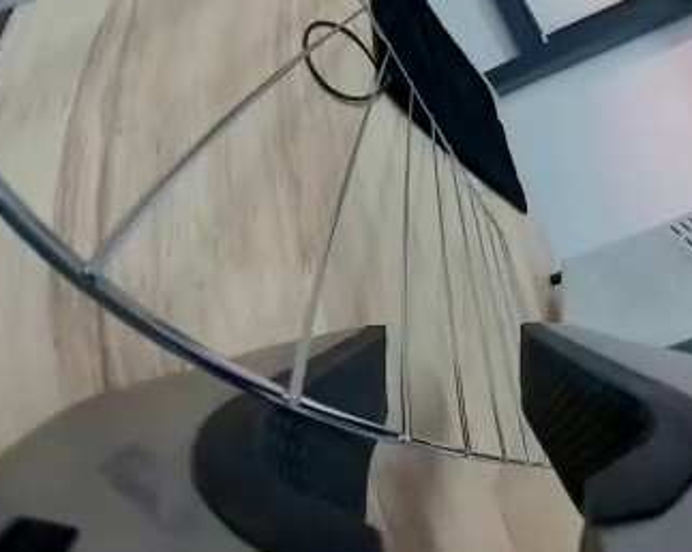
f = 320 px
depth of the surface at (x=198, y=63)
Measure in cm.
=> 9.4
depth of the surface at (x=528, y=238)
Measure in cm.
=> 37.4
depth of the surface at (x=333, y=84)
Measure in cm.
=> 14.5
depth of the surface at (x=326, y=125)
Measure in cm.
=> 13.8
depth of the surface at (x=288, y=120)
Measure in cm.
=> 12.1
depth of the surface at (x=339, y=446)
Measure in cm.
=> 9.4
